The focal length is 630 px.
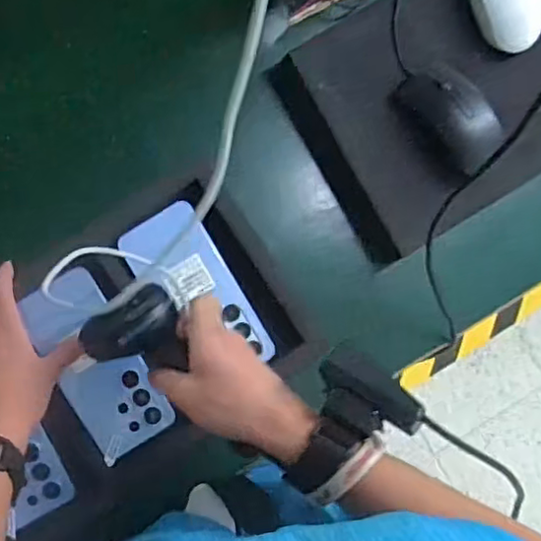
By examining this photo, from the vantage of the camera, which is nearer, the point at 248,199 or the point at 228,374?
the point at 228,374

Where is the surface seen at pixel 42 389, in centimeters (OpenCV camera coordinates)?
(-19.0, 9.8, 49.7)

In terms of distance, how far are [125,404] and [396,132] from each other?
1.164 ft

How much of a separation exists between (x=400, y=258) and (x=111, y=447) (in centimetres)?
32.8

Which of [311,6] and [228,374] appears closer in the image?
[228,374]

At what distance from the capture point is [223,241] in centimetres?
59.9

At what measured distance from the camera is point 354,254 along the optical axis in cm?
68.0

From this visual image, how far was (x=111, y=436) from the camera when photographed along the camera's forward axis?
54.9cm

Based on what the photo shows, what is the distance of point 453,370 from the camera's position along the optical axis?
4.708 feet

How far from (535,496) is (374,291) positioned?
1.00 meters

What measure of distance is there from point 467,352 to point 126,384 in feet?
3.49

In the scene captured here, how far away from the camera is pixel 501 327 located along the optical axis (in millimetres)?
1475

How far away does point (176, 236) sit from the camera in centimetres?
58.1

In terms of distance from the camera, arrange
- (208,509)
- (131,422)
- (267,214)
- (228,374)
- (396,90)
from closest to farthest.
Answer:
(228,374)
(208,509)
(131,422)
(396,90)
(267,214)

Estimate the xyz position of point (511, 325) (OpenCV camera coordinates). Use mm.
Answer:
(512, 130, 1484)

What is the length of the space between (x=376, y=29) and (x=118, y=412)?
42.2cm

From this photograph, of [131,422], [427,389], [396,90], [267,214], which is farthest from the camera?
[427,389]

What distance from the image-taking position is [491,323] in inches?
57.25

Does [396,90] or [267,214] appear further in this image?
[267,214]

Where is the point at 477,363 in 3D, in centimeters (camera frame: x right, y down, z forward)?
(44.0, 20.9, 146.0)

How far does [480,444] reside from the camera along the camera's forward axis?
1468 millimetres

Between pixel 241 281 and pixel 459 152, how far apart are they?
0.22 m

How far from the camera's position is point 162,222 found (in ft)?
1.90
